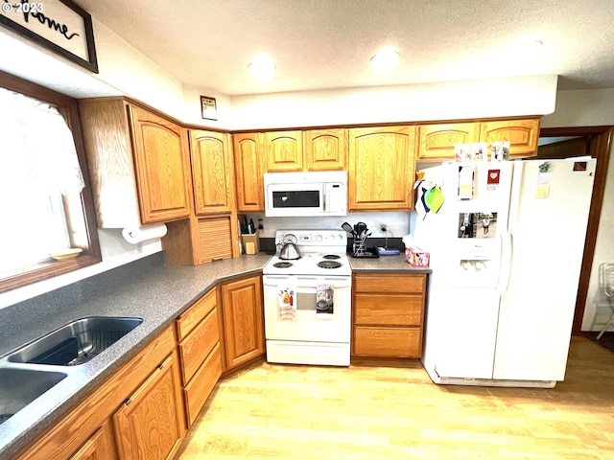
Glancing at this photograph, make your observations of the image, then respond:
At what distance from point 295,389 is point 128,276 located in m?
1.49

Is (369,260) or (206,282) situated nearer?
(206,282)

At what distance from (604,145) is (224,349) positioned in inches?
148

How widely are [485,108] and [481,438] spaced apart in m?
2.34

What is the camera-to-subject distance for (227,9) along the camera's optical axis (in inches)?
46.7

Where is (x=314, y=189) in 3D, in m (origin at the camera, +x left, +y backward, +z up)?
(-0.06, -2.14, 0.35)

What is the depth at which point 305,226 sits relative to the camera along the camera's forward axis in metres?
2.59

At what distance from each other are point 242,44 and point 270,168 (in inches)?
36.9

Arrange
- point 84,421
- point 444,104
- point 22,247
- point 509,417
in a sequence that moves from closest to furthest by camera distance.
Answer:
point 84,421, point 22,247, point 509,417, point 444,104

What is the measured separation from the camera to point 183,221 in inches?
81.7

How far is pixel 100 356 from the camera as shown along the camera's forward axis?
3.12ft

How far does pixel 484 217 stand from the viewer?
5.41 feet

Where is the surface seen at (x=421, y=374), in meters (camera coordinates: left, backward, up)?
(-0.93, -2.02, -1.18)

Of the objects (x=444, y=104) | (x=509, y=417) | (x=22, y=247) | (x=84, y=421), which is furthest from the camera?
(x=444, y=104)

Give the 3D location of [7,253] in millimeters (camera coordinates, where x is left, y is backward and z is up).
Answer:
(1511, -1251, -118)

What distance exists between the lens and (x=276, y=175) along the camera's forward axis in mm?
2168

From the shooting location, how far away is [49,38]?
1033 millimetres

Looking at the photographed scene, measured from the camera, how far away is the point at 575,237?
1.62 metres

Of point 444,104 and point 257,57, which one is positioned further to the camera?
point 444,104

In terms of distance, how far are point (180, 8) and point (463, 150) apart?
6.23 ft

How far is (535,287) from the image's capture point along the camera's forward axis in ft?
5.59

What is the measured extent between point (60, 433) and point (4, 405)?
35 cm
